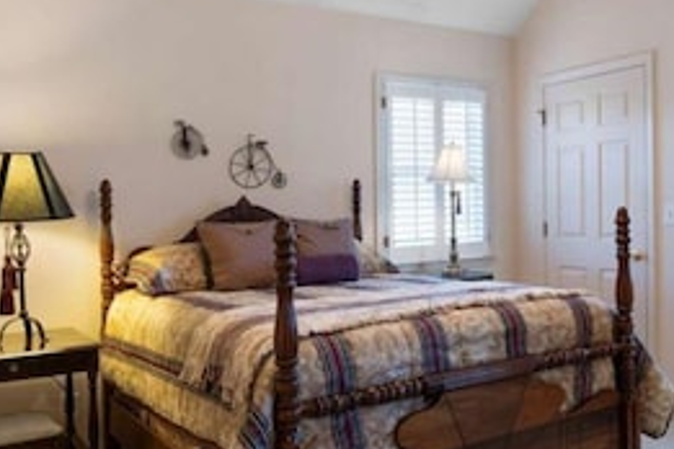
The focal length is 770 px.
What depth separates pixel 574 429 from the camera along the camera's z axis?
9.12 ft

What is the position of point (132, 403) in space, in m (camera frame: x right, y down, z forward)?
(-0.85, 0.78, 3.46)

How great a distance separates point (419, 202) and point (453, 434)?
2.68m

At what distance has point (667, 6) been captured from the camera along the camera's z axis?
13.9 ft

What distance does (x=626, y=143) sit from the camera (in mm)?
4514

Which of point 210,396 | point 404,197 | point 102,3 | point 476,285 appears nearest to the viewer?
point 210,396

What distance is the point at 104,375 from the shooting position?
3.90 m

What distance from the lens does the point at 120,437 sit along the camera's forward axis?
3.81 metres

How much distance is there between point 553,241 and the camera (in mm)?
5123

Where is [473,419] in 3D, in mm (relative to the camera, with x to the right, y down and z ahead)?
(460, 646, 2507)

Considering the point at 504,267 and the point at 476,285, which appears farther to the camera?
the point at 504,267

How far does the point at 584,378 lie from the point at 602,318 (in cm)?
25

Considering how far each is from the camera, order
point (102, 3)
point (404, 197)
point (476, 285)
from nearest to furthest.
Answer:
point (476, 285), point (102, 3), point (404, 197)

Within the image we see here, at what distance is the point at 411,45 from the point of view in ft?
16.4

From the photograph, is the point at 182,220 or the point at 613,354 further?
the point at 182,220

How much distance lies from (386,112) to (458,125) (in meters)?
0.59

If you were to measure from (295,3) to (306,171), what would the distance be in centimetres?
97

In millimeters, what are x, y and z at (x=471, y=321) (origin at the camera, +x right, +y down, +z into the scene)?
(461, 328, 2567)

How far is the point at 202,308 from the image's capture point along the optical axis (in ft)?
10.2

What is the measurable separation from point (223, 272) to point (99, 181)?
0.80 meters

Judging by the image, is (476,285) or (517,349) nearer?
(517,349)

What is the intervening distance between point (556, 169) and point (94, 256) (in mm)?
2912

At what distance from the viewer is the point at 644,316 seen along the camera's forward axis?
174 inches
